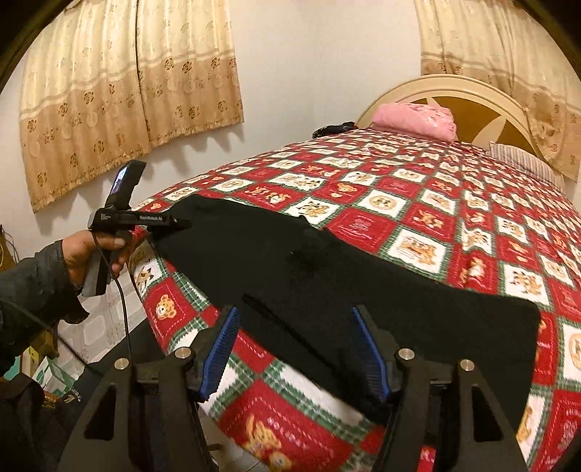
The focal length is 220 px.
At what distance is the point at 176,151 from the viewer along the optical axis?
1221 millimetres

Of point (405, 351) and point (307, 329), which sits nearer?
point (405, 351)

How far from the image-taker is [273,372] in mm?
160

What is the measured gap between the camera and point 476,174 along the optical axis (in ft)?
1.766

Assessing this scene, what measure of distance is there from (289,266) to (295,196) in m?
0.224

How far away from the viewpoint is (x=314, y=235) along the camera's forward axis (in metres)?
0.274

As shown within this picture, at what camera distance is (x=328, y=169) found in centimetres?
55.8

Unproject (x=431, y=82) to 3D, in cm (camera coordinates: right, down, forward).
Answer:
(102.9, -124.9, 106.9)

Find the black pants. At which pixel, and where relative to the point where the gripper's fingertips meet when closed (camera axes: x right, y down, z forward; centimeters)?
[297, 268], offset (0.4, -1.7, 11.0)

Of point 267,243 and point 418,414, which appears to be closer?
point 418,414

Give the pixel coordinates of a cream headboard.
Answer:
(471, 94)

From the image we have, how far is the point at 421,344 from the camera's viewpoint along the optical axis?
149 mm

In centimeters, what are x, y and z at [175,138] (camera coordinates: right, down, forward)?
(-75.6, -71.8, 116.7)

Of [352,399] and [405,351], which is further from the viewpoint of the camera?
[352,399]

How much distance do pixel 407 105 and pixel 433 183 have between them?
1.171m

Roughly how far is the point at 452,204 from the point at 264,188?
405 millimetres

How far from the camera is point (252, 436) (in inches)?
4.64

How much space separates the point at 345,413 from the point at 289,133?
2080mm

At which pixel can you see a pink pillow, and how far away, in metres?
[418,117], 1.060 metres

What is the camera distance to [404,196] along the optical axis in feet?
1.270
